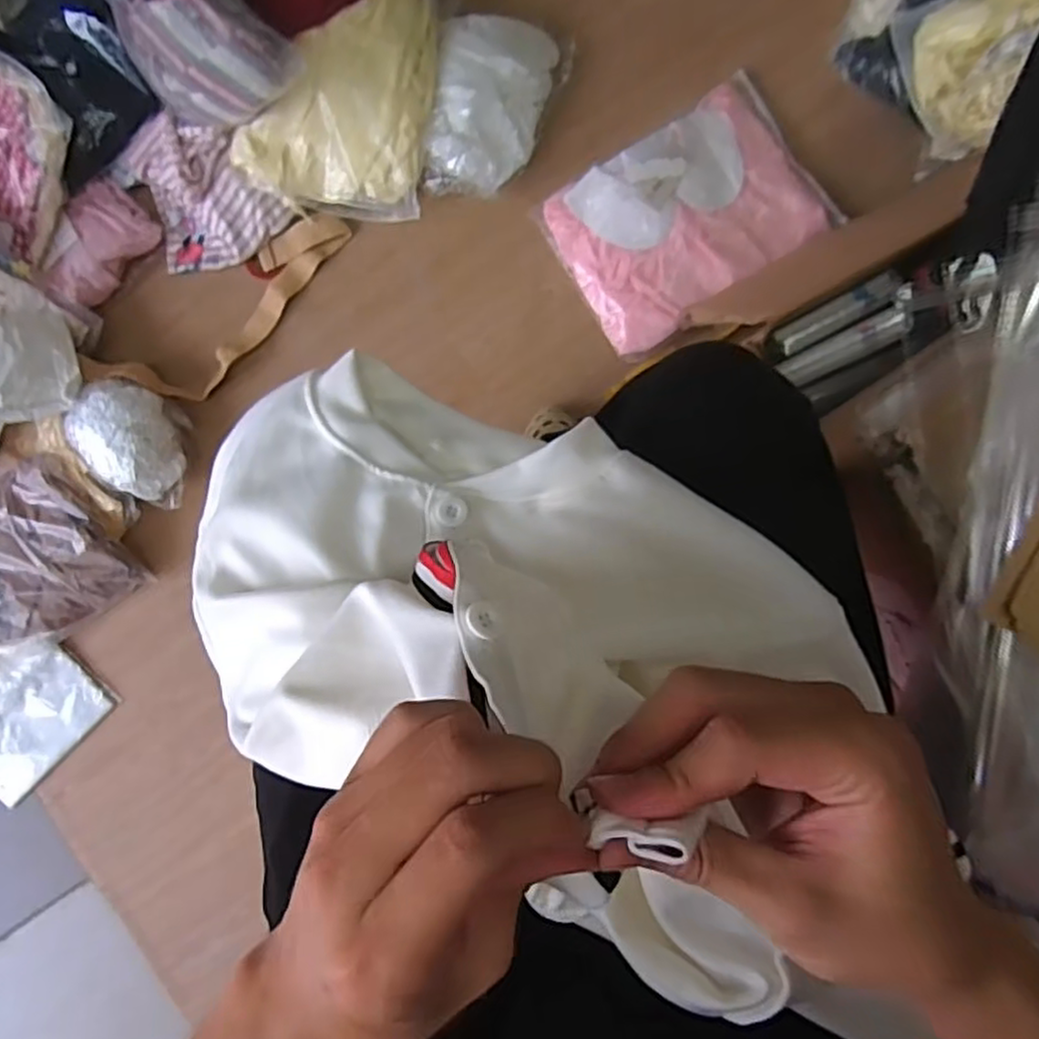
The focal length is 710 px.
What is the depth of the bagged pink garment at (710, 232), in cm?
92.5
